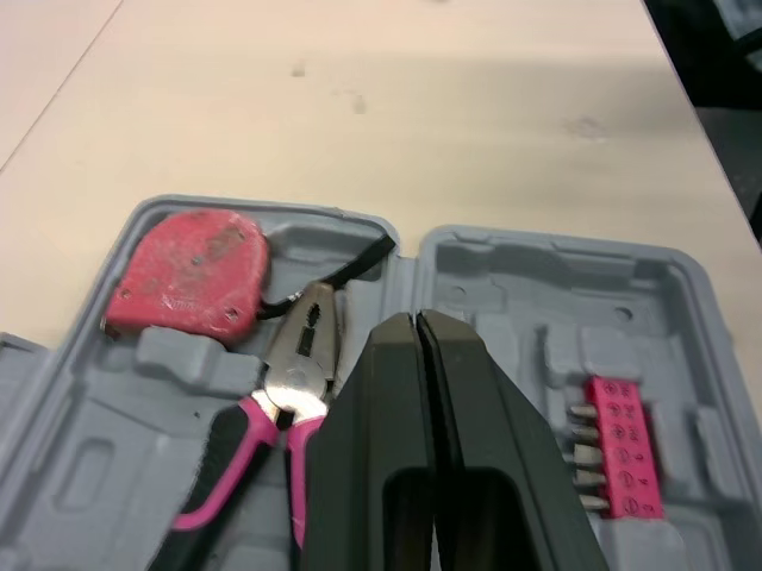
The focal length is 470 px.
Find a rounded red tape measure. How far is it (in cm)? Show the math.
Position in the image: (191, 270)
Edges: (129, 263), (264, 280)
Apparent size = √((264 − 129)² + (280 − 263)²) = 136 px
Physical size ≈ 5.6 cm
Depth = focal length × physical size ÷ apparent size = 470 × 5.6 ÷ 136 = 19.4 cm
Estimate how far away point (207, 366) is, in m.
0.174
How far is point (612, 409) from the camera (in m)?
0.164
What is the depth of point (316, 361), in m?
0.174
